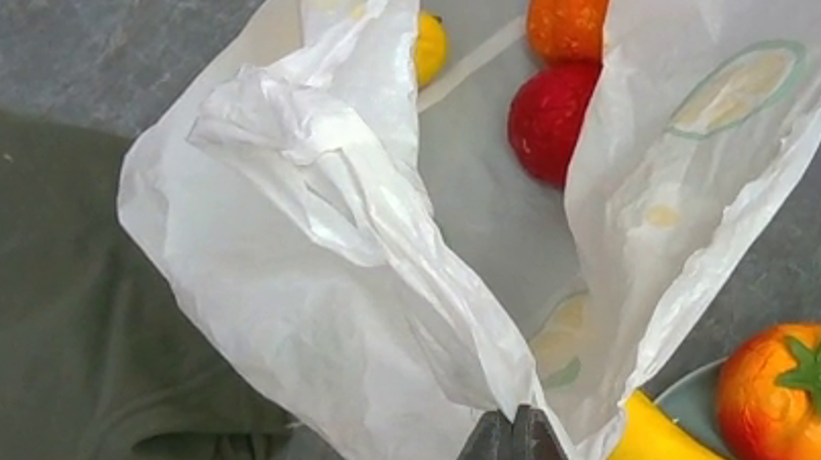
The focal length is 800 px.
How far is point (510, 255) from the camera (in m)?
0.443
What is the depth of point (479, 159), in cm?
46.0
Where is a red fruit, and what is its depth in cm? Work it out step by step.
Pixel: (553, 123)
Opposite edges: (529, 171), (564, 63)
Span in the image = √((564 − 529)² + (171 − 63)²) = 114 px
Real span ≈ 6.0 cm
Depth = focal length × real span ÷ span in the image = 800 × 6.0 ÷ 114 = 42.1 cm
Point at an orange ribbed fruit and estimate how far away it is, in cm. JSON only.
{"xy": [571, 11], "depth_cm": 41.5}
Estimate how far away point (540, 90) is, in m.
0.414
